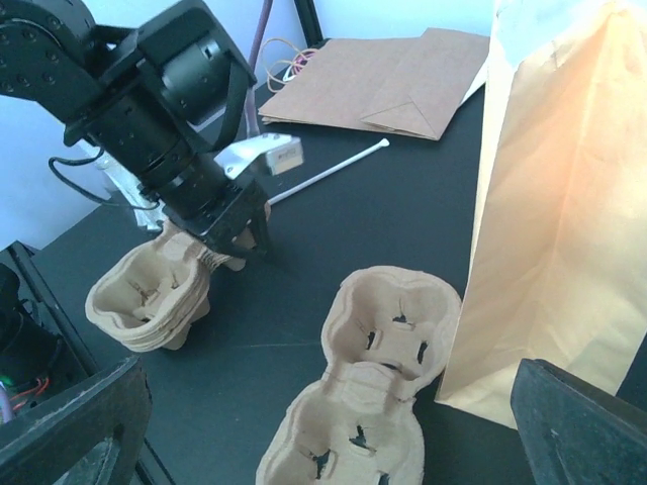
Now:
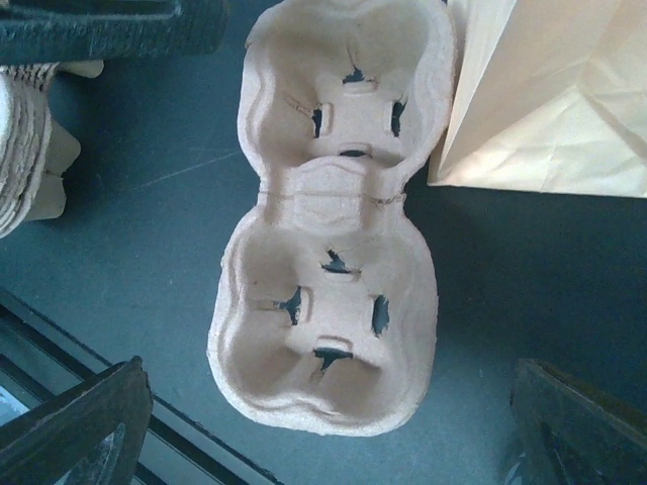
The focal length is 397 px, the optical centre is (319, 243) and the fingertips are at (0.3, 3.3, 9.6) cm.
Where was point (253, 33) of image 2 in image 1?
[346, 280]
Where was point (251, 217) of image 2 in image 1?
[315, 386]
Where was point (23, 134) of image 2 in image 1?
[192, 295]
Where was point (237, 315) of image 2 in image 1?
[286, 449]
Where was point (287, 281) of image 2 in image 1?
[323, 442]
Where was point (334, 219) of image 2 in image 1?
[367, 402]
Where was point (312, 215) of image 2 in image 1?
[354, 395]
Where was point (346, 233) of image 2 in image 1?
[372, 414]
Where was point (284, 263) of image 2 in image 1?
[324, 428]
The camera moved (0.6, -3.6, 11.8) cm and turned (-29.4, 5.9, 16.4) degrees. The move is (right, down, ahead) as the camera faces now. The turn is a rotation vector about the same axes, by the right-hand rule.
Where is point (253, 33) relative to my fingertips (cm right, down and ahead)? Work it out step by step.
Match in image 1: (346, 280)
Lens distortion: small
Corrected for the turn = (346, 280) rotated by (29.4, -5.9, -16.4) degrees = (284, 65)
Shift in y = 65 − 33 = 32 px
Pixels from centre = 65 − 243 = -178 px
Depth = (focal length × move down − pixels from centre × move ahead) ÷ shift = (397 × (-3.6) − (-178) × 11.8) ÷ 32 = (-1429.2 − (-2100.4)) ÷ 32 = 671.2 ÷ 32 = 21.0 cm
Right of the camera = (x − centre x) × depth ÷ focal length = (253 − 319) × 21.0 ÷ 397 = -3.5 cm
Down from the camera = (y − centre y) × depth ÷ focal length = (33 − 243) × 21.0 ÷ 397 = -11.1 cm
Offset = (right, down, depth) − fingertips = (-3.5, -11.1, 21.0) − (0.3, 3.3, 9.6) = (-3.8, -14.4, 11.4) cm
Between the fingers? no
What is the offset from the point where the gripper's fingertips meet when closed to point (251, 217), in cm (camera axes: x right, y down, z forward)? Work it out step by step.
Match in image 1: (315, 386)
Lens distortion: small
Corrected for the turn = (315, 386) rotated by (29.4, -5.9, -16.4) degrees = (285, 180)
Shift in y = 180 − 217 = -37 px
Pixels from centre = 180 − 243 = -63 px
Depth = (focal length × move down − pixels from centre × move ahead) ÷ shift = (397 × (-3.6) − (-63) × 11.8) ÷ (-37) = (-1429.2 − (-743.4)) ÷ (-37) = -685.8 ÷ (-37) = 18.5 cm
Right of the camera = (x − centre x) × depth ÷ focal length = (251 − 319) × 18.5 ÷ 397 = -3.2 cm
Down from the camera = (y − centre y) × depth ÷ focal length = (217 − 243) × 18.5 ÷ 397 = -1.2 cm
Offset = (right, down, depth) − fingertips = (-3.2, -1.2, 18.5) − (0.3, 3.3, 9.6) = (-3.5, -4.5, 8.9) cm
Between the fingers? no
